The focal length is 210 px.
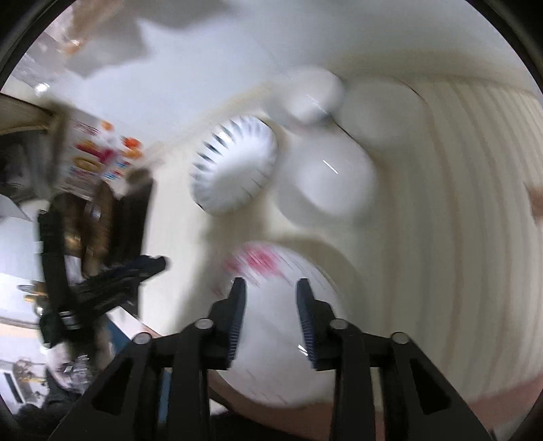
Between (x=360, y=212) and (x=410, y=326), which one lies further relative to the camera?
(x=360, y=212)

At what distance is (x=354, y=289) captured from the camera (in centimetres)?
21.9

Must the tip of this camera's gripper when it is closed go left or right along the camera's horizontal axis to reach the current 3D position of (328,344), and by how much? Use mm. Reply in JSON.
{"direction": "right", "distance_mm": 20}

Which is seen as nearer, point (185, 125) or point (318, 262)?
point (318, 262)

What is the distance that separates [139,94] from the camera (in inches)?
10.28

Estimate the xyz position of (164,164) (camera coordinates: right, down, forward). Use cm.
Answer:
(-28.9, -18.0, 49.9)

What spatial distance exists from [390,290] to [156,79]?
1.470ft

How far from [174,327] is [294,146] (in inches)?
15.80

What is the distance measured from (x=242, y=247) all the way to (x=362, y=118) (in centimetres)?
25.9

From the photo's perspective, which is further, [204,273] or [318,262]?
[204,273]

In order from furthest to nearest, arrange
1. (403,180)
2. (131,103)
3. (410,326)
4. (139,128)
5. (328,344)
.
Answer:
1. (139,128)
2. (131,103)
3. (403,180)
4. (410,326)
5. (328,344)

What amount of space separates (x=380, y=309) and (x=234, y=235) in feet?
0.757

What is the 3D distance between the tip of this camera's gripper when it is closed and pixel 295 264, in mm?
113

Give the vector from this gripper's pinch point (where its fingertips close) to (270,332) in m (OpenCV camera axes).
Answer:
(-0.001, 0.091, 0.111)

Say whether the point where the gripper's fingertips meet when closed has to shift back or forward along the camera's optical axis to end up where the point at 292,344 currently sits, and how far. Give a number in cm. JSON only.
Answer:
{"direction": "forward", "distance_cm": 9.4}

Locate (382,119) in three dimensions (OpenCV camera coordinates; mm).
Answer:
(155, -154, 232)

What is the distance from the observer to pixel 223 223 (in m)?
0.340

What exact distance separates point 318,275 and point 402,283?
3.85 inches

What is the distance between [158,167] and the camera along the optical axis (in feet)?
1.675

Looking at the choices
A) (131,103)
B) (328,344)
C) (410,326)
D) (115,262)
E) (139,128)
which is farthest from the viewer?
(115,262)

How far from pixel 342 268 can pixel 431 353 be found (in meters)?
0.157

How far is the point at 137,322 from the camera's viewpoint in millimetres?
444

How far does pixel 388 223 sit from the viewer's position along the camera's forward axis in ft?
0.699

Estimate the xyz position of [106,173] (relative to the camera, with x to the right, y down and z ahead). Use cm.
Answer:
(-58.6, -20.4, 55.7)

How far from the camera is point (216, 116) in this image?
13.76 inches

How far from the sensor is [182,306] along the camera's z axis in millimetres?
358

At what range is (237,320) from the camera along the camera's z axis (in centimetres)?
8.2
